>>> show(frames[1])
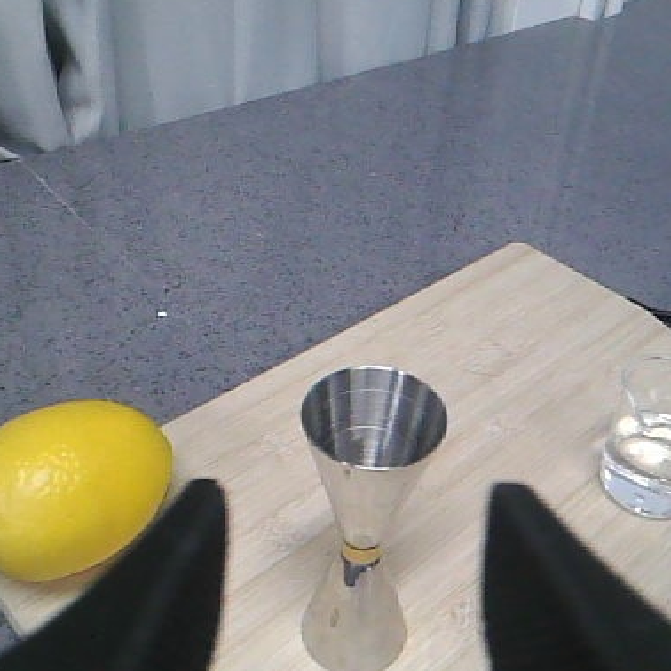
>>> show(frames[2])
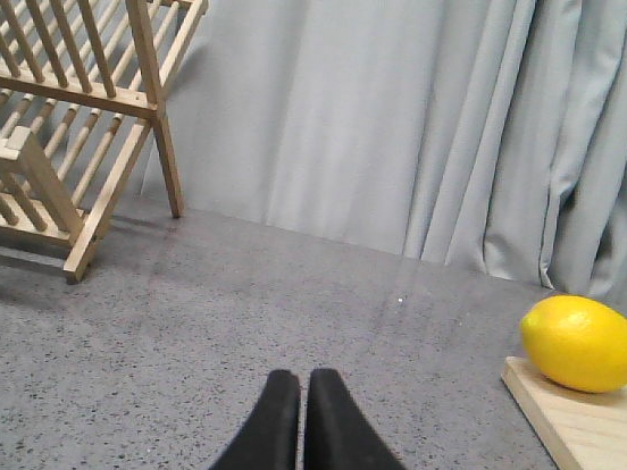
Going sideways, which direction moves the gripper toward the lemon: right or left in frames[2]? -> right
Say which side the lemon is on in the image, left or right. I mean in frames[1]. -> left
